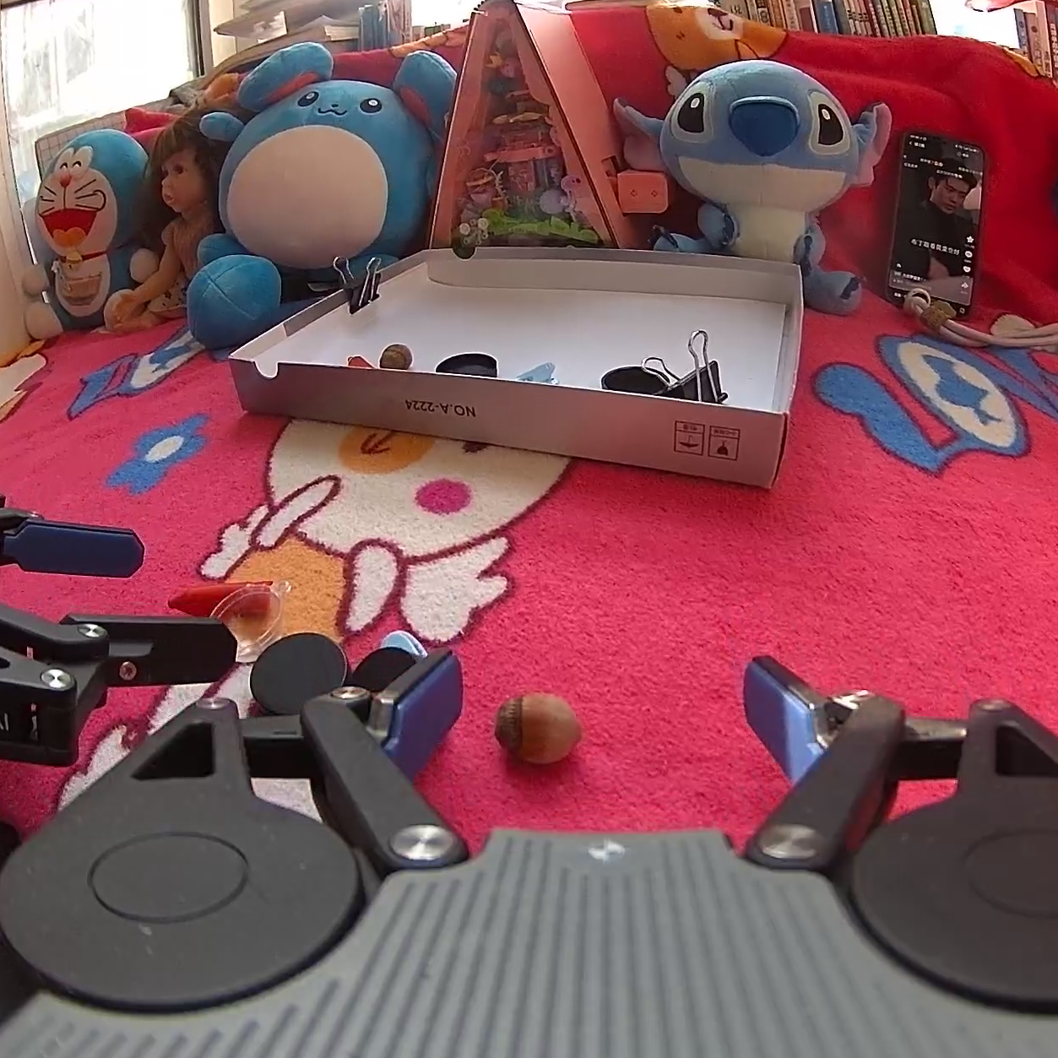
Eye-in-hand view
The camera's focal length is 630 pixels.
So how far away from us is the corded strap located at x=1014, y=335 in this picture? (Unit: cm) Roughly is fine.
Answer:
approx. 38 cm
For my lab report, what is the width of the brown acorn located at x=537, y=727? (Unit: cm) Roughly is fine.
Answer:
approx. 2 cm
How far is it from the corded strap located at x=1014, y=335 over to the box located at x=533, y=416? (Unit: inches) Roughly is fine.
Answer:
approx. 14 in
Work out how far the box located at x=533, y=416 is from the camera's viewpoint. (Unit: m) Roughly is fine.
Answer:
approx. 0.27 m
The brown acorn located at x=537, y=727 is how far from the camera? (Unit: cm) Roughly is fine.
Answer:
approx. 16 cm
